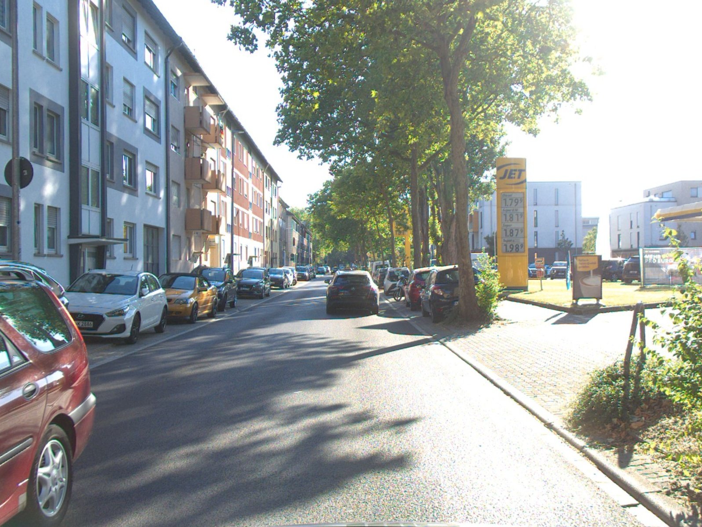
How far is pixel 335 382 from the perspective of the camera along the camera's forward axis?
9413mm

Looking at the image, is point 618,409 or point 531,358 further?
point 531,358

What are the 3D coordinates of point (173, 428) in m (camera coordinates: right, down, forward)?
(-1.70, 1.50, 6.82)

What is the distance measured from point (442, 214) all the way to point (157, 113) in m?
21.3

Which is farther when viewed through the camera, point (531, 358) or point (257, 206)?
point (257, 206)

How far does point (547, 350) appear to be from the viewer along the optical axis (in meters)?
12.2

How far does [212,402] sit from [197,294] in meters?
13.5

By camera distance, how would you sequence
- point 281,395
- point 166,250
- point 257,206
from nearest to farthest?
point 281,395 < point 166,250 < point 257,206

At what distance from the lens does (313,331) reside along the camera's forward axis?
1670 centimetres

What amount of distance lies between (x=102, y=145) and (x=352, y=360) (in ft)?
57.9

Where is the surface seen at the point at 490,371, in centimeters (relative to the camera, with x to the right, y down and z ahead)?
(206, 152, 1047)

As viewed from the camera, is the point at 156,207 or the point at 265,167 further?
the point at 265,167

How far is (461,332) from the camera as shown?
53.7 feet

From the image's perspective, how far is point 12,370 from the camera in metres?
3.88

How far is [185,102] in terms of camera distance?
40.1 meters

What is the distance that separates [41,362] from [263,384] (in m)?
5.27

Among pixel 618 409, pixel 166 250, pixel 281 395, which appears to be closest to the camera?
pixel 618 409

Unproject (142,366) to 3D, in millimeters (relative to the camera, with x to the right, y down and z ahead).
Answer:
(-3343, 1569, 11453)

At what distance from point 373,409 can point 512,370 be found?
3.50 metres

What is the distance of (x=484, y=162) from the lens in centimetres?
4491

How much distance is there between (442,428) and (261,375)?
3831 mm

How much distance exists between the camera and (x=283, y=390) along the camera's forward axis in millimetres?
8818

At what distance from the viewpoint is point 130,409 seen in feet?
25.9
